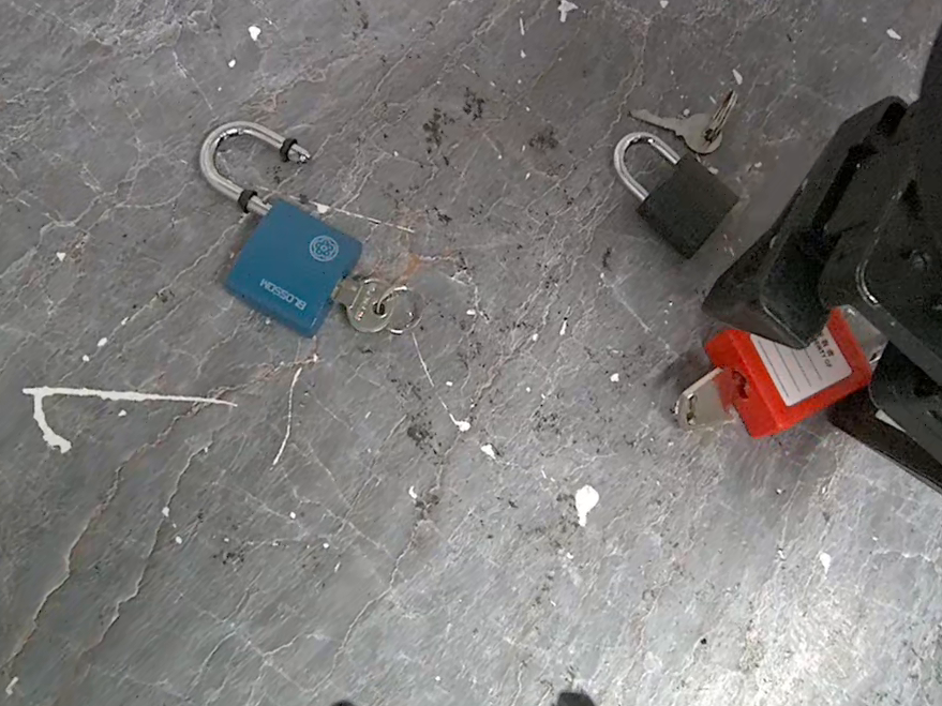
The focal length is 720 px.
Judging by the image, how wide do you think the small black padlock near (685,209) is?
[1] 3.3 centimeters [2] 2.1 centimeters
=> 1
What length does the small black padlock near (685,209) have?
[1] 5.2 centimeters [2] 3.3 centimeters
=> 1
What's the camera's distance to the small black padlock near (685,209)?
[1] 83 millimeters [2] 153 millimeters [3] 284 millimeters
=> 3
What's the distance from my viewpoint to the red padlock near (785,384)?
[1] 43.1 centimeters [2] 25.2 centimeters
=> 2
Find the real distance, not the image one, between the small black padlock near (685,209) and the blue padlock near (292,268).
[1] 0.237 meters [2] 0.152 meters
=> 2
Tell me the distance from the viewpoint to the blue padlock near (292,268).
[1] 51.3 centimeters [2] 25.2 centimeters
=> 2
